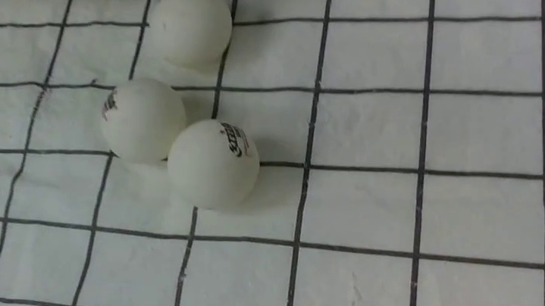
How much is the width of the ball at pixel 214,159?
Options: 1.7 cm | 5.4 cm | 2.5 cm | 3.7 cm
3.7 cm

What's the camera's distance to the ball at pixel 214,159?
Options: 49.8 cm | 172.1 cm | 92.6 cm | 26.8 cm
26.8 cm

